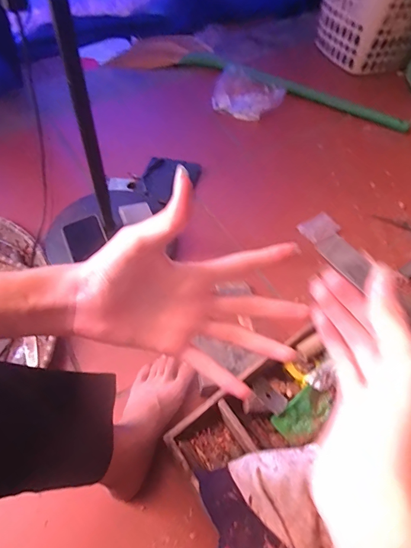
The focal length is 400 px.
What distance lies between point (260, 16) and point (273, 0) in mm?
76

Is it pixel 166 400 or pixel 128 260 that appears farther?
pixel 166 400

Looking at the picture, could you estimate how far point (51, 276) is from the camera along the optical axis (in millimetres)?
292

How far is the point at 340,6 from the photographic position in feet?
3.704

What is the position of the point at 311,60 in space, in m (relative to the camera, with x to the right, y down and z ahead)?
(0.341, -0.686, 1.266)

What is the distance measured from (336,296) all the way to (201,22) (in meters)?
1.815

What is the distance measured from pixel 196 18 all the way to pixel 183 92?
75.9cm

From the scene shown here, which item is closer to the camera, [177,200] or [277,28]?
[177,200]

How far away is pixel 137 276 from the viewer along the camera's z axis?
289mm

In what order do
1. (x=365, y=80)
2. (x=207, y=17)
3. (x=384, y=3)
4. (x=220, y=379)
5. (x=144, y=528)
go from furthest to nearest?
(x=207, y=17)
(x=365, y=80)
(x=384, y=3)
(x=144, y=528)
(x=220, y=379)

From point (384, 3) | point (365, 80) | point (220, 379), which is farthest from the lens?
point (365, 80)

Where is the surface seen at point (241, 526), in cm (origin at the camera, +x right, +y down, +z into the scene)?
(4.1, 29.0, 45.4)

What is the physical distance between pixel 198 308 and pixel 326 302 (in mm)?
99

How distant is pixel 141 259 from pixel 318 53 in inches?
50.59

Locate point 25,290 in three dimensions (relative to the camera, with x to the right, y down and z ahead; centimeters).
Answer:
(-12.9, 1.2, 28.3)

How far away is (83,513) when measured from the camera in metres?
0.585

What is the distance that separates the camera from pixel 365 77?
122.4 cm

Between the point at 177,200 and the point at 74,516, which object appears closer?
the point at 177,200

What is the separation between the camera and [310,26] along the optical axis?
1.333m

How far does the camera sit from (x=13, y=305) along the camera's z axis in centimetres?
27.8

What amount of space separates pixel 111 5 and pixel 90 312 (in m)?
1.623

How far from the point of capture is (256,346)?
32.4 cm

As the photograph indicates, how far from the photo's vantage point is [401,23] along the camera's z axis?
3.573ft
